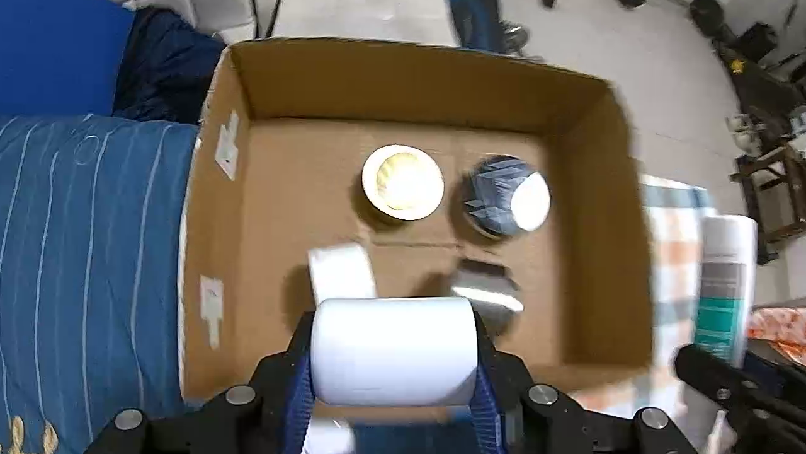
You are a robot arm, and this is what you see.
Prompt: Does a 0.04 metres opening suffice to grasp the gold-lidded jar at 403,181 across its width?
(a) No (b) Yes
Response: (a) No

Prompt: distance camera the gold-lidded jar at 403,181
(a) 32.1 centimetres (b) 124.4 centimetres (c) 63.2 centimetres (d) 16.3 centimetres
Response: (a) 32.1 centimetres

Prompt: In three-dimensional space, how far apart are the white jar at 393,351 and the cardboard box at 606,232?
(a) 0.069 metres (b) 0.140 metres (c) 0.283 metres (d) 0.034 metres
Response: (c) 0.283 metres

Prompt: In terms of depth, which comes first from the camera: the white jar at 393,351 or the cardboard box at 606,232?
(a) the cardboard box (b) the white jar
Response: (b) the white jar

